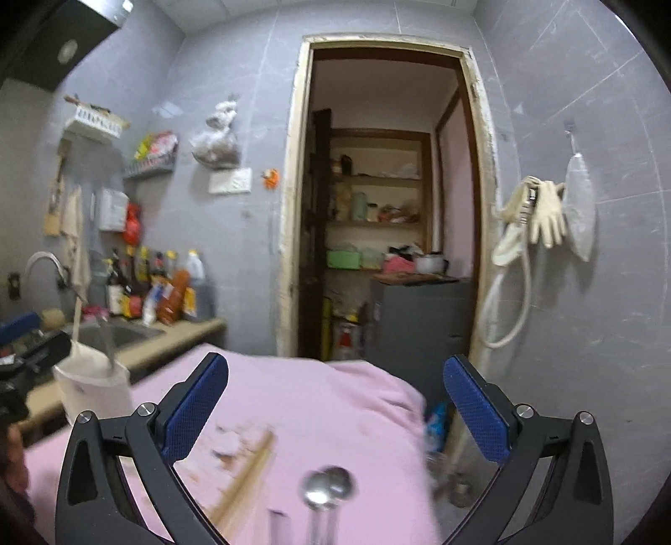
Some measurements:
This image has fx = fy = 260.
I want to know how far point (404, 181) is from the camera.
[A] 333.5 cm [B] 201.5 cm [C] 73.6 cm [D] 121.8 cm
B
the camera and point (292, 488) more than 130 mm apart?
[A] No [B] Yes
B
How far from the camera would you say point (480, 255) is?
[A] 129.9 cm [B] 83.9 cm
B
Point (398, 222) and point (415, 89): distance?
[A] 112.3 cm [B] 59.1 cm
A
